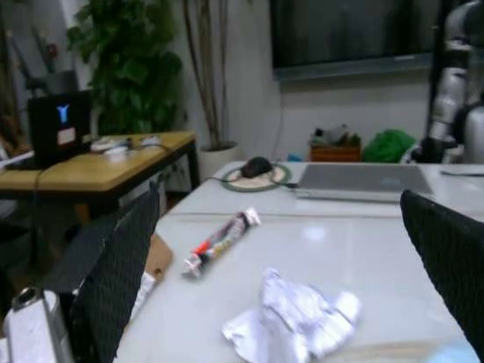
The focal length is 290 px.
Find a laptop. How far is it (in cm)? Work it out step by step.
Pixel: (353, 182)
Opposite edges: (300, 181), (428, 183)
Apparent size = √((428 − 300)² + (183 − 181)²) = 128 px
Real size ≈ 29.8 cm
Distance from the camera = focal length × real size ÷ apparent size = 290 × 29.8 ÷ 128 = 67.5 cm
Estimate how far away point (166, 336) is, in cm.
39.1
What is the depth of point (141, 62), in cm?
242.9
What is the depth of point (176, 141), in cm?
163.4
